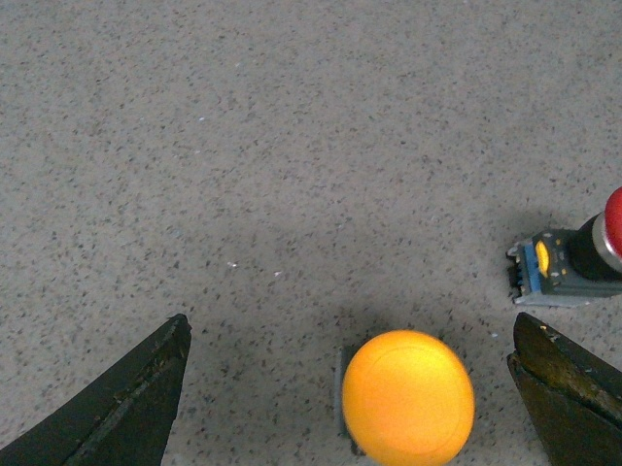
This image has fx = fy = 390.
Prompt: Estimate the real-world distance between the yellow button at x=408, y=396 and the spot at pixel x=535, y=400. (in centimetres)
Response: 3.0cm

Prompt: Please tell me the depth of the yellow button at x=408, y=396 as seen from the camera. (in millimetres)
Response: 105mm

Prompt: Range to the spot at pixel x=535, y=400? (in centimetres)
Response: 8.9cm

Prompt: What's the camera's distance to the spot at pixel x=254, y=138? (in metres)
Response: 0.221m

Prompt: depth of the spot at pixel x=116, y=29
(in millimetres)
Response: 247mm

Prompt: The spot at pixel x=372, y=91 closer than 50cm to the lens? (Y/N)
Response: Y

